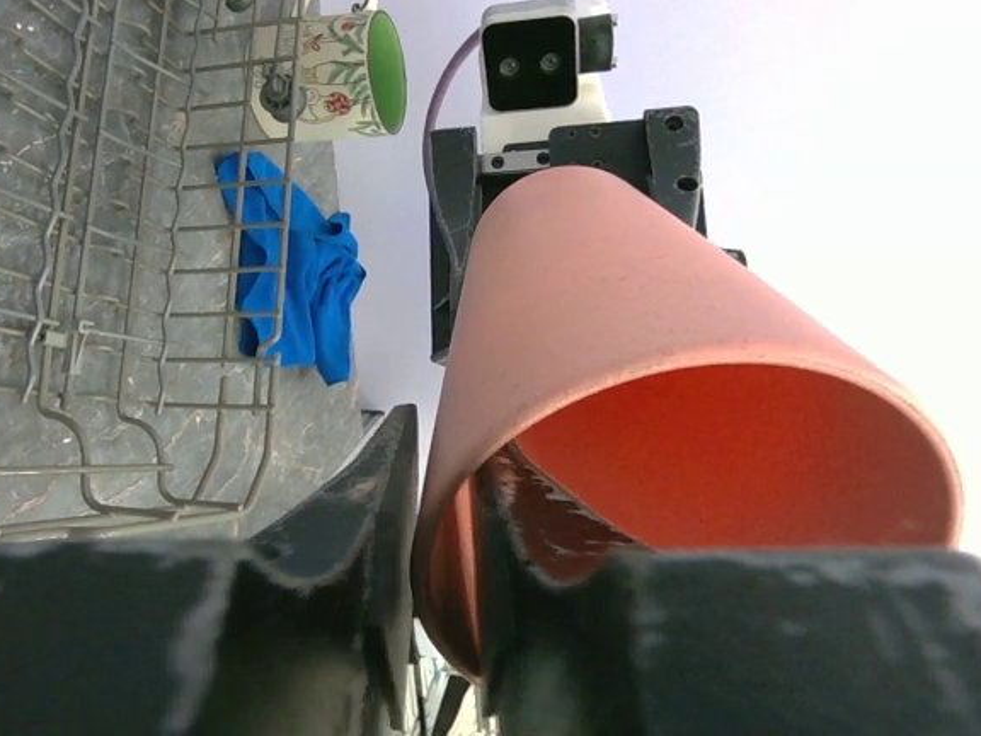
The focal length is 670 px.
Query: In the camera view, is neither 'the gripper is right of the floral mug' nor 'the floral mug is left of the gripper' false?
Result: yes
Query: Would the grey dish rack at pixel 79,63 be on the left or right hand side of a person facing the camera head-on?
Result: right
